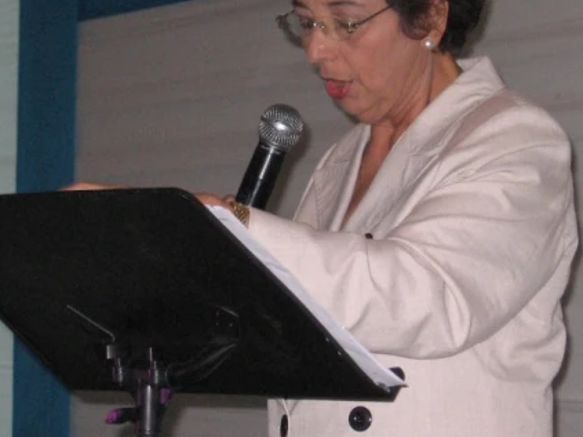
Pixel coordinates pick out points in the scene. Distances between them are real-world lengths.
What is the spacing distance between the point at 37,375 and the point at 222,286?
2265 millimetres

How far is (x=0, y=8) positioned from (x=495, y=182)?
2.41 m

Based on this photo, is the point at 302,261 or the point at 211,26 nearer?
the point at 302,261

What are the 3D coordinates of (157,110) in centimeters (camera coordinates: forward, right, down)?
(320, -34, -27)

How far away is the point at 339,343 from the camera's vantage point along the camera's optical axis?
3.94ft

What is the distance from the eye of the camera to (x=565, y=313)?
2.36 meters

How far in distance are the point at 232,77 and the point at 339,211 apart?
1.21 m

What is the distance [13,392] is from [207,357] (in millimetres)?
2247

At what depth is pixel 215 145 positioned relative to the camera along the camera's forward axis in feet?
10.1

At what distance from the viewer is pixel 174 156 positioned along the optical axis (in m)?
3.15

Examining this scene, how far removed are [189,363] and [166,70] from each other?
194 centimetres

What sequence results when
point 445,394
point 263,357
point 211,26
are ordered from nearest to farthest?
1. point 263,357
2. point 445,394
3. point 211,26

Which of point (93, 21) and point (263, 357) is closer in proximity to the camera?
point (263, 357)

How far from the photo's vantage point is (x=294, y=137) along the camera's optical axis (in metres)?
1.61

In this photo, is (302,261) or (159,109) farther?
(159,109)

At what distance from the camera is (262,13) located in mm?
2960

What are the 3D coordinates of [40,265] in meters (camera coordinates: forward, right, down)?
(1.29, -0.26, 0.05)

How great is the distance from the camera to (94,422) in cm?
327

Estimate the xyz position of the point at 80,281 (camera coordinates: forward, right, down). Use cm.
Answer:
(129, -22, 6)

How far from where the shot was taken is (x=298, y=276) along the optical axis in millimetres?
1339

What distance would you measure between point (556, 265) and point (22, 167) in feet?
7.03

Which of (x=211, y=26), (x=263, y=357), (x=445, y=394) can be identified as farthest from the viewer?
(x=211, y=26)

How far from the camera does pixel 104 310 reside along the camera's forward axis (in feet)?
4.38
